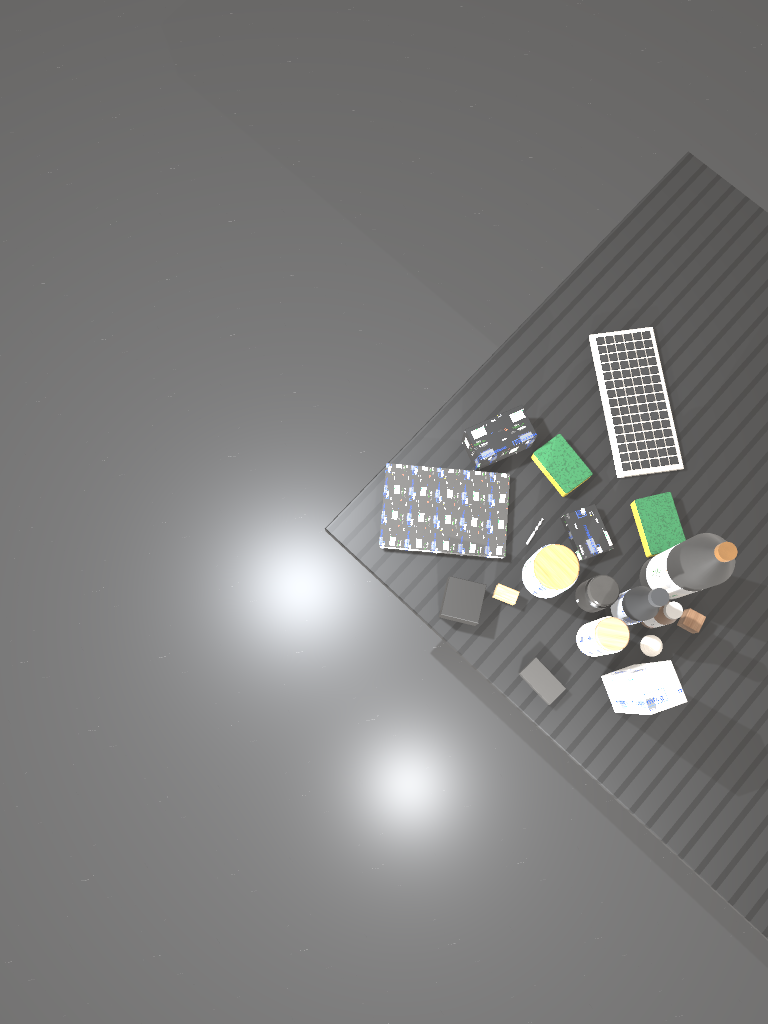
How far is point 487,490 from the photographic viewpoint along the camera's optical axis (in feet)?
5.334

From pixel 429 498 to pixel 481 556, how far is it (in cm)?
15.0

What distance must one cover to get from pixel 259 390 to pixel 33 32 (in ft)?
5.091

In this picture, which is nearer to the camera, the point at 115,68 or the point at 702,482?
the point at 702,482

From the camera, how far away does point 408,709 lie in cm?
243.8

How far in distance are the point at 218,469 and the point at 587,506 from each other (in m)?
1.333

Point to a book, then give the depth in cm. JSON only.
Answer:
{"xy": [445, 511], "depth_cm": 161.7}

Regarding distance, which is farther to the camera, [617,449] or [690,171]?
[690,171]

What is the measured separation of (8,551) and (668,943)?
86.59 inches

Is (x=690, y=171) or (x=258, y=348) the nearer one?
(x=690, y=171)

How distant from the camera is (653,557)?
1581mm

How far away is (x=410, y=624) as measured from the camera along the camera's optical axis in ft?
8.170

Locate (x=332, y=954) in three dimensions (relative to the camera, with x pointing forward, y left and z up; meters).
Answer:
(2.298, 0.141, -1.209)

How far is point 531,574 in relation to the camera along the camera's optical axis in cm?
151.5

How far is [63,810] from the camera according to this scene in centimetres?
237.6

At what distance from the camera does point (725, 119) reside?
285.8cm

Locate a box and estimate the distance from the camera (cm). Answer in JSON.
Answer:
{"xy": [586, 532], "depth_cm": 160.3}

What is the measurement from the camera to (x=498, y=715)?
2435mm

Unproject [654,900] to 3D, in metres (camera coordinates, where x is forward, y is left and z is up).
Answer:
(2.330, -0.749, -1.076)
